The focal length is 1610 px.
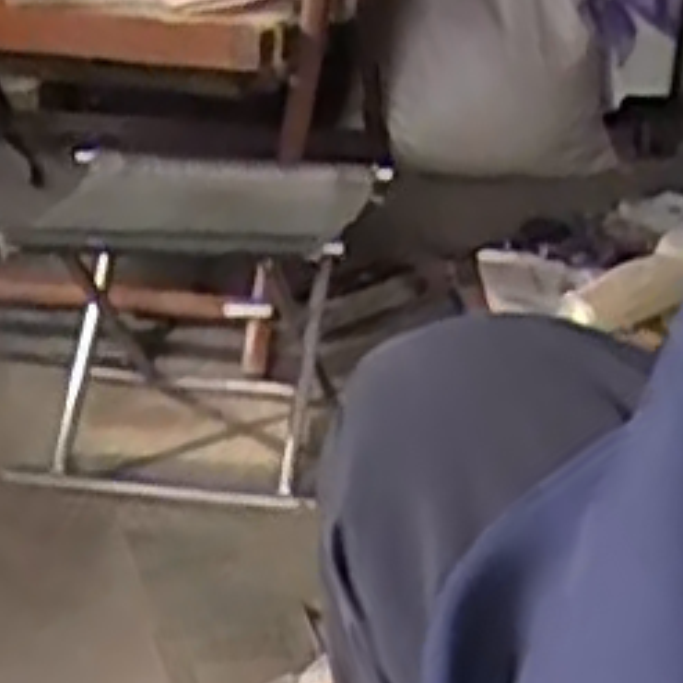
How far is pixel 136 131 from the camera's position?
1.97m

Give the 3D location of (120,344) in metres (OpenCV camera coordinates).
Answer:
(-0.207, 0.003, 1.495)

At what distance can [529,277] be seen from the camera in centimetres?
153.3

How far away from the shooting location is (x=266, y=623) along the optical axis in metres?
1.14

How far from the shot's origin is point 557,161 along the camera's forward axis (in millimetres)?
1867

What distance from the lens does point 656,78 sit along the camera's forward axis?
1.84 m

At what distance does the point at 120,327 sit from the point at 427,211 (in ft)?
1.55

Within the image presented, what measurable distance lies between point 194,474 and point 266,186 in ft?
0.81

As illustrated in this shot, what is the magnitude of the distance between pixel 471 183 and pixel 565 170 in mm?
117

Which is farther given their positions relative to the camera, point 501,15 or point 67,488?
point 501,15

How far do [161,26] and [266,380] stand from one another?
342mm

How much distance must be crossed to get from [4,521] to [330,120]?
0.66 m

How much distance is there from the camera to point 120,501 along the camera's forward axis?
1289 mm

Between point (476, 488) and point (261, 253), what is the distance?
77.8 cm

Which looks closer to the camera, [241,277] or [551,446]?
[551,446]

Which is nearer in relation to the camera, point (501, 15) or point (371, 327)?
point (371, 327)

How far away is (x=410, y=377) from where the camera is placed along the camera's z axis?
0.51 m

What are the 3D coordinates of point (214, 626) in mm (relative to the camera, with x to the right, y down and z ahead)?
(-91, 202, 1149)

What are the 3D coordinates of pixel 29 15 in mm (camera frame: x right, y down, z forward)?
(-293, -307, 1482)

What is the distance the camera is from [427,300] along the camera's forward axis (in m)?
1.58

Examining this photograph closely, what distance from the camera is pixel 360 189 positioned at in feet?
4.28

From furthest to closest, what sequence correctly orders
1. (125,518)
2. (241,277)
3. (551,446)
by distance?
(241,277), (125,518), (551,446)

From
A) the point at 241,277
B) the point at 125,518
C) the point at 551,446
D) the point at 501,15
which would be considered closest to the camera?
the point at 551,446
